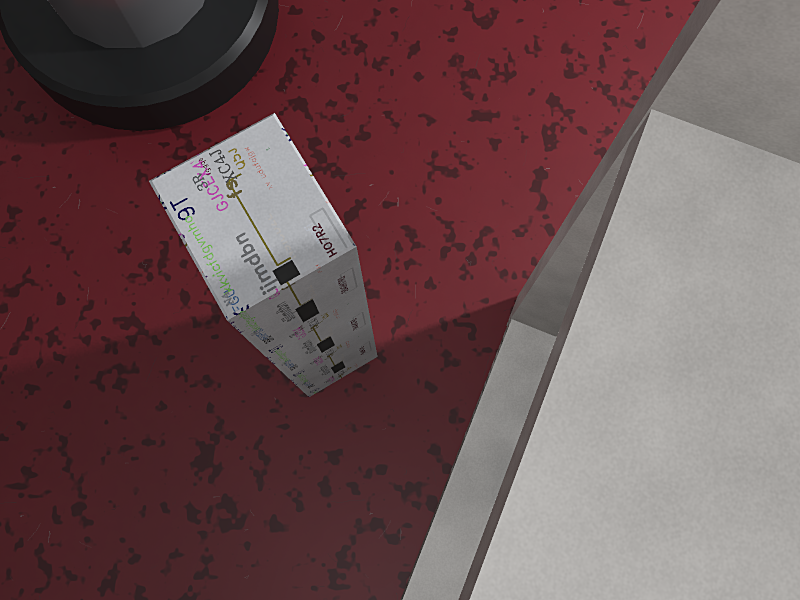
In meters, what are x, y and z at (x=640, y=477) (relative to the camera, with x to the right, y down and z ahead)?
(0.046, 0.034, 0.152)

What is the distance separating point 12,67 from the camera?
434 millimetres

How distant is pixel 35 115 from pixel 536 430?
376mm

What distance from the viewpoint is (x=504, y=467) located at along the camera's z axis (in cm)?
36.8

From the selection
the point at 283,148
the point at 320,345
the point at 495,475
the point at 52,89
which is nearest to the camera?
the point at 283,148

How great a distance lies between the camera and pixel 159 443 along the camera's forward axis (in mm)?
388

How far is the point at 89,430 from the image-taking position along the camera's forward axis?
389 mm

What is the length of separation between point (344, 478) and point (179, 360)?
0.102 m

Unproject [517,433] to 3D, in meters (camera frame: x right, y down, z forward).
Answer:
(0.055, 0.063, 0.372)

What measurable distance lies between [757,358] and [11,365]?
0.359m

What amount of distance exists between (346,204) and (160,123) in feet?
0.351

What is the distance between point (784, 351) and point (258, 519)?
282mm

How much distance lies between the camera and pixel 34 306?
404 mm

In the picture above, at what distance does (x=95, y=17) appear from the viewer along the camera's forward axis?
372 mm

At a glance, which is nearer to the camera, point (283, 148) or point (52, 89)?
point (283, 148)

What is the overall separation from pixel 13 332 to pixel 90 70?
0.453 feet

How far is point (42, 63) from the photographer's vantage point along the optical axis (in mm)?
396

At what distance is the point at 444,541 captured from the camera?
361mm

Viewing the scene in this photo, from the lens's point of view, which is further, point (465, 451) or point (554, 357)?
point (465, 451)

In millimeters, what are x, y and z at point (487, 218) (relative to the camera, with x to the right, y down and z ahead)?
(46, -43, 414)

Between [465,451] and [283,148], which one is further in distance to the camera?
[465,451]

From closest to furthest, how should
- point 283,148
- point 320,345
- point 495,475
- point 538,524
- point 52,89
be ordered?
point 538,524 < point 283,148 < point 320,345 < point 495,475 < point 52,89

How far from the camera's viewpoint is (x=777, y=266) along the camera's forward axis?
0.161 metres
